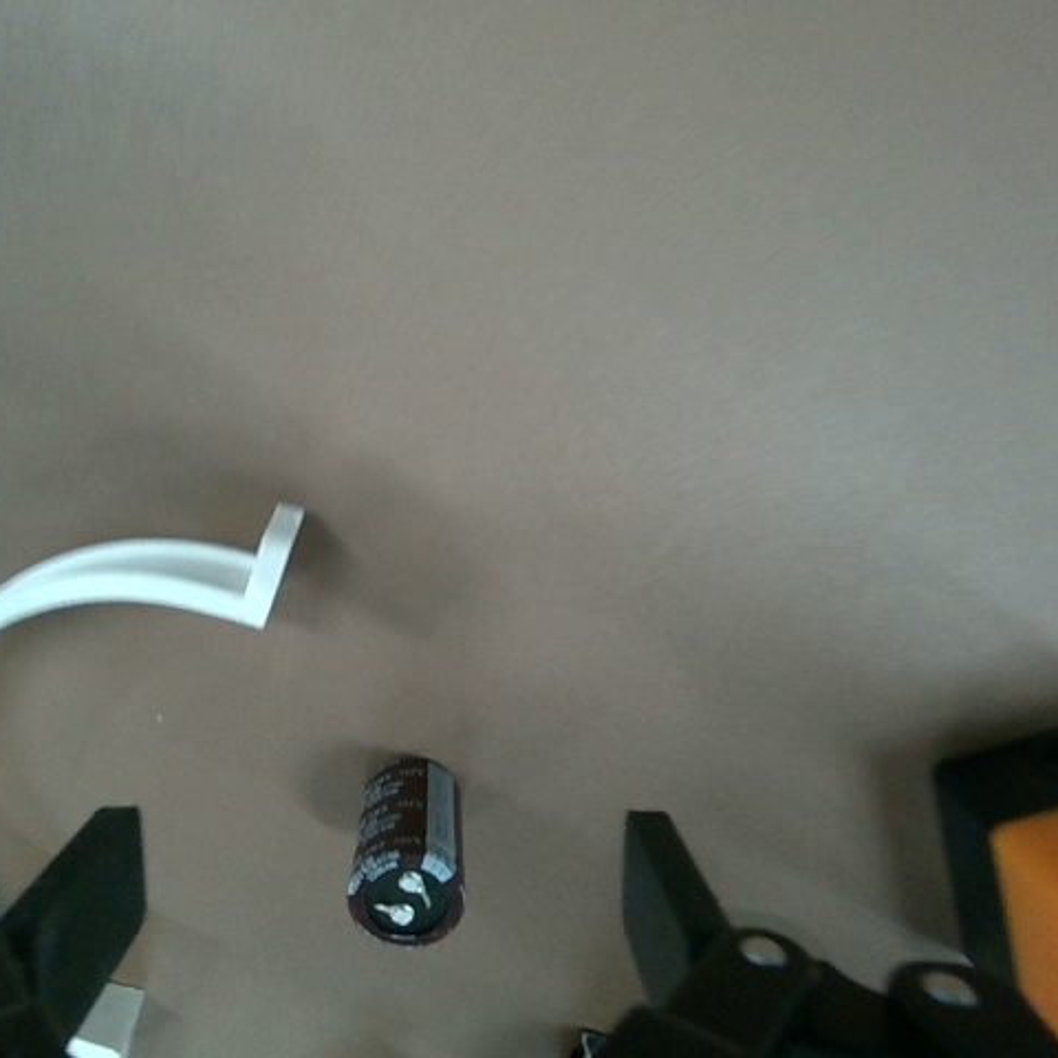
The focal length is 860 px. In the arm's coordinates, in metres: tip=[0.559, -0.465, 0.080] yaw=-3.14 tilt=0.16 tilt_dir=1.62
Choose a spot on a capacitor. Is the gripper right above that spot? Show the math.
Capacitor: at (408, 869)
Going straight down, the gripper lands at: (397, 685)
Error right in the image ≈ 0.003 m
Error up in the image ≈ -0.029 m
Image right, in the arm's axes = (cos(yaw), sin(yaw)) = (cos(-3.14), sin(-3.14)) = (-1.000, -0.002)
Image up, in the arm's axes = (-sin(yaw), cos(yaw)) = (0.002, -1.000)
Move = error right × image right + error up × image up = 0.003 × (-1.000, -0.002) + (-0.029) × (0.002, -1.000) = (-0.003, 0.029) m
Target = tip + move = (0.559, -0.465) + (-0.003, 0.029) = (0.556, -0.436) m
Distance to move = √((-0.003)² + 0.029²) = 0.029 m
Lined up (within 0.02 m)? 0.029 ≥ 0.02, so no
